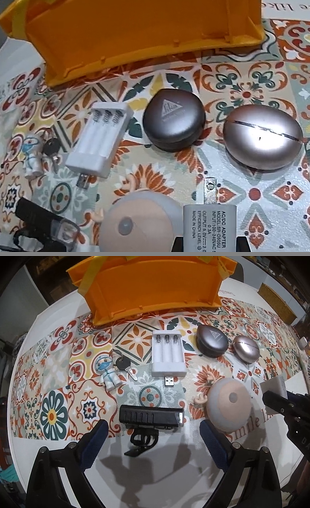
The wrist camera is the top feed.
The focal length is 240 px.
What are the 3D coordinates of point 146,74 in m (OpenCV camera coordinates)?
(-0.012, -0.061, 0.281)

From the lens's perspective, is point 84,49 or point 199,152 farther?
point 84,49

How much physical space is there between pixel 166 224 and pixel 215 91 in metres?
0.142

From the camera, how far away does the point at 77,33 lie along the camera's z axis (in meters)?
0.261

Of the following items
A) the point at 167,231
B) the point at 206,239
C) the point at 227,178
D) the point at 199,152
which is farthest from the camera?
the point at 199,152

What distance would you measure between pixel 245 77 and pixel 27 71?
400 mm

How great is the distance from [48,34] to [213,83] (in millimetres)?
203

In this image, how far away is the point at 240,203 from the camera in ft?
0.537

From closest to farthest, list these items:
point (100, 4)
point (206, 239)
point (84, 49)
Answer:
point (206, 239), point (100, 4), point (84, 49)

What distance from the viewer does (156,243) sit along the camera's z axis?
137 millimetres

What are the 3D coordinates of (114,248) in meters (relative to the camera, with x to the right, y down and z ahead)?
(-0.030, 0.079, 0.145)

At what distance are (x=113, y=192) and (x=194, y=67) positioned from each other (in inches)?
6.16

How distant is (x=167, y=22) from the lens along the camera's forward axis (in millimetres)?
248

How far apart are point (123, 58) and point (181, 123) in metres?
0.141

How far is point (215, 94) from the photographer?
0.757 feet

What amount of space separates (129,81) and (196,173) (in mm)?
146

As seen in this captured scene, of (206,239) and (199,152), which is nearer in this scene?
(206,239)

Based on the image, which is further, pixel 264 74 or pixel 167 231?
pixel 264 74

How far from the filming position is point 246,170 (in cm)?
17.7

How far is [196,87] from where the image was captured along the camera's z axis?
0.244m

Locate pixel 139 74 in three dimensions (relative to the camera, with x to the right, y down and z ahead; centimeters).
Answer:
(-2.1, -6.1, 28.4)

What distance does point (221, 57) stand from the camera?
0.261m

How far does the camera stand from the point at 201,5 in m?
0.224
